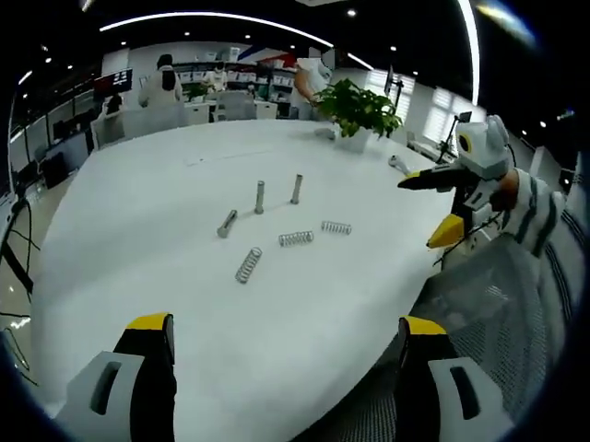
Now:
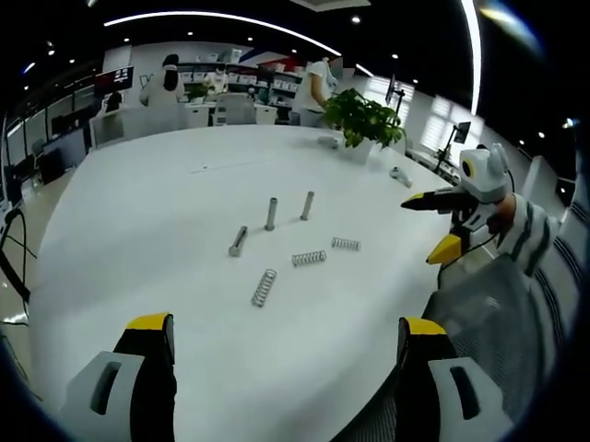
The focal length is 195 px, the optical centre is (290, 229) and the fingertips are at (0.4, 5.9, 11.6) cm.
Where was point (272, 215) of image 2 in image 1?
[260, 198]
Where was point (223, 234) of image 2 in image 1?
[213, 218]
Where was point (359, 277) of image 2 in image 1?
[348, 258]
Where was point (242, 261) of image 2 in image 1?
[230, 241]
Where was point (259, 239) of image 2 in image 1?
[248, 221]
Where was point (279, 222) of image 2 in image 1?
[269, 206]
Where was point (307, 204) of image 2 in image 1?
[296, 188]
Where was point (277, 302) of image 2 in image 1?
[262, 280]
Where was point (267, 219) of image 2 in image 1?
[256, 202]
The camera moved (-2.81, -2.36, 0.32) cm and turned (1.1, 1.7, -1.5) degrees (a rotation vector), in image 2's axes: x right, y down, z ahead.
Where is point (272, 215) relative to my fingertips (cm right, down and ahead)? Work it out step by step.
Same point in image 1: (260, 198)
Lens distortion: small
Without the rotation = (260, 198) rotated by (-1.1, -1.7, 1.5) degrees = (255, 201)
Parallax in x = 255 - 272 = -17 px
Pixels from centre = 255 - 290 = -35 px
Depth = (focal length * move right - pixels from centre * move ahead) / parallax = (195 * (-2.81) - (-35) * 0.32) / (-17) = (-547.95 - (-11.2)) / (-17) = -536.75 / (-17) = 31.6 cm
Right of the camera = (x - centre x) * depth / focal length = (272 - 290) * 31.6 / 195 = -2.9 cm
Down from the camera = (y - centre y) * depth / focal length = (215 - 229) * 31.6 / 195 = -2.3 cm
From the fingertips = (right, down, depth) - fingertips = (-2.9, -2.3, 31.6) - (0.4, 5.9, 11.6) = (-3.3, -8.2, 20.0) cm
Is that point where the fingertips would close? no
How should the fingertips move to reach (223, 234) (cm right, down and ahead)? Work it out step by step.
Same point in image 1: (213, 218)
Lens distortion: too large to triangulate
Depth by eye: about 30.2 cm
Right of the camera: about -10.8 cm
Down from the camera: about 0.7 cm
From the fingertips = (right, down, depth) - fingertips = (-10.8, 0.7, 30.2) - (0.4, 5.9, 11.6) = (-11.2, -5.2, 18.6) cm
Is that point where the fingertips would close? no
